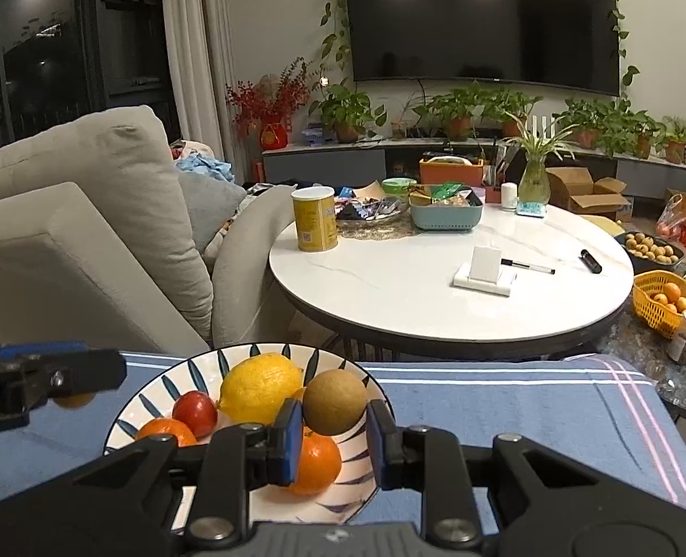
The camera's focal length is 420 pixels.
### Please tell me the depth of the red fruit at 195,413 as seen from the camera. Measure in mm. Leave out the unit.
246

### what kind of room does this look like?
it looks like a living room, with a sofa, a round white table and a big tv on the wall.

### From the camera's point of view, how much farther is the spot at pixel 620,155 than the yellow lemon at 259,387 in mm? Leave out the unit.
1751

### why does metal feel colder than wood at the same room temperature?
metal conducts heat away from your skin faster than wood does.

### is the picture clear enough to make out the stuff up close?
yes, the nearby things are clear enough to make out.

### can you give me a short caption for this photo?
a gripper holds a round brown fruit over a patterned plate of fruit in a living room.

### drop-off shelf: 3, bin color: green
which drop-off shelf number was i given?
the drop-off shelf is 3.

